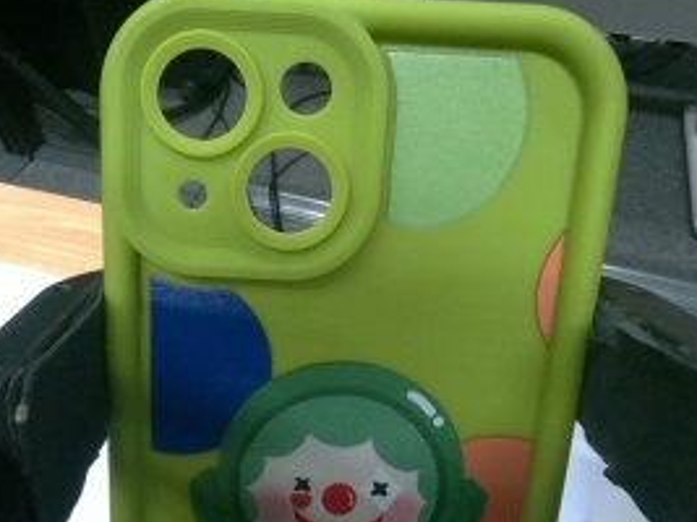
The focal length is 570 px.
Estimate the camera's range to the spot at pixel (416,11). (in centimeters)
Answer: 7.5 centimetres
In this picture, how far from the camera is the spot at pixel (562,421)? (in centimeters)
Answer: 8.7 centimetres
Checking: how far is the spot at pixel (306,319) from my camera right now? (in centimeters)
Answer: 8.1 centimetres
Is the spot at pixel (129,327) at a shallower depth than the spot at pixel (653,150)? Return a boolean.
Answer: true
How far does the camera sit from the spot at pixel (204,340)? (in centimeters)
Answer: 8.0 centimetres
Can you tell how far the spot at pixel (283,262) is from the camera? (in centimeters)
Answer: 7.8 centimetres
Give the 3D distance separating the spot at pixel (562,421) and the spot at pixel (416,11). (in centimeters)
Answer: 6.1 centimetres
